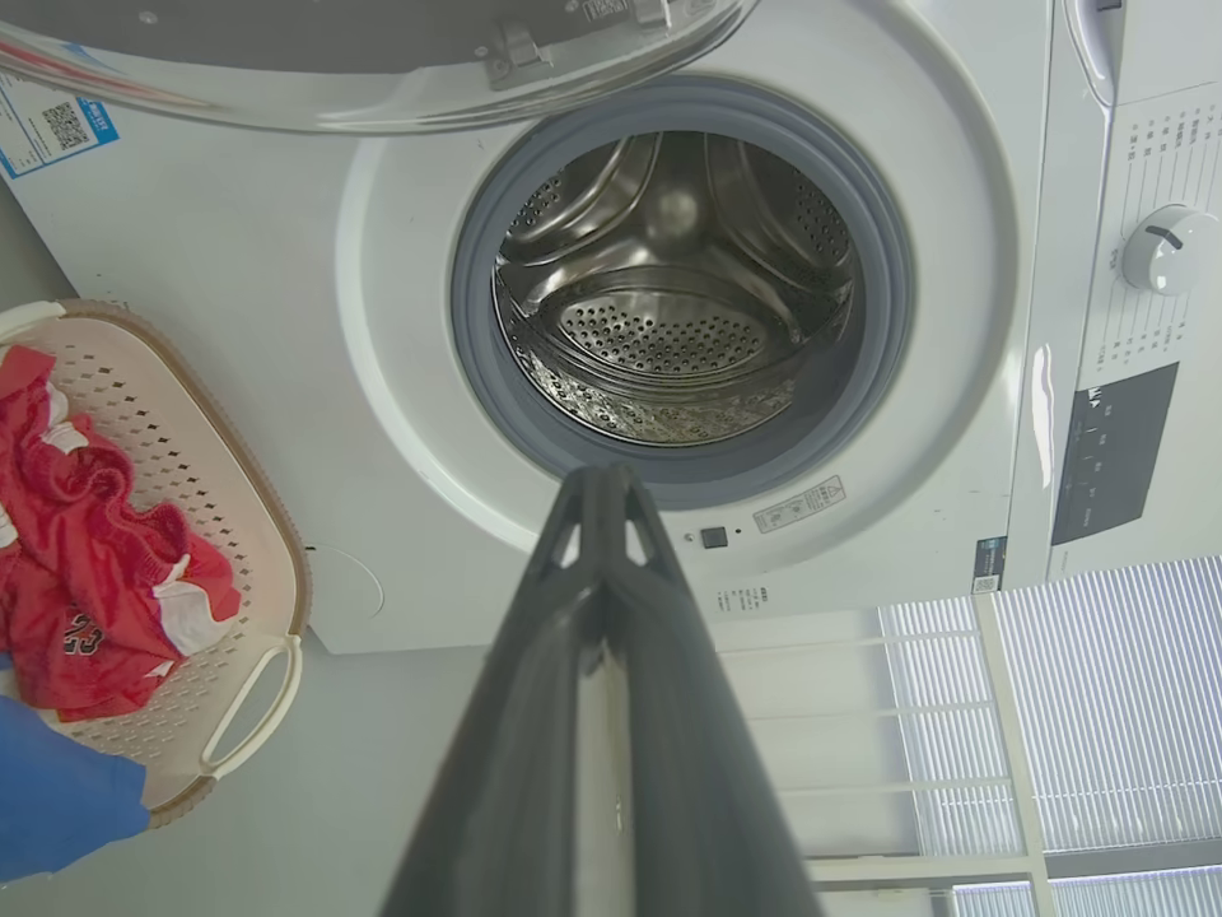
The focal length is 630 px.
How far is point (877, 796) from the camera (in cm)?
173.4
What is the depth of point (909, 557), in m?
0.552
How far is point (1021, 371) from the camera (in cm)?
45.4
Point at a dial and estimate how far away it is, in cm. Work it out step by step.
Pixel: (1167, 250)
Edges: (1150, 292), (1181, 205)
Apparent size = √((1181 − 1150)² + (292 − 205)²) = 92 px
True size ≈ 5.7 cm
Distance from the camera = focal length × true size / apparent size = 630 × 5.7 / 92 = 39.0 cm
